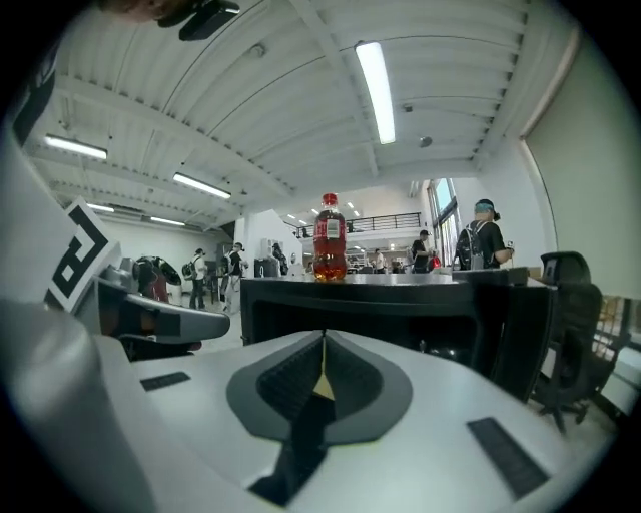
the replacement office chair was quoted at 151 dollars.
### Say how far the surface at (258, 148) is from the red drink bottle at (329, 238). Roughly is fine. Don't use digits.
eight feet

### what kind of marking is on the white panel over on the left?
it has a bold black square-cornered pattern, like a big printed marker.

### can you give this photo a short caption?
a gripper's view of a busy indoor workspace

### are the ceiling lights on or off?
they're on

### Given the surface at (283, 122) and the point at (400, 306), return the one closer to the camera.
the point at (400, 306)

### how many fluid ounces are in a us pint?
there are 16 us fluid ounces in a us pint.

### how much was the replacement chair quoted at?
it was quoted at 151 dollars.

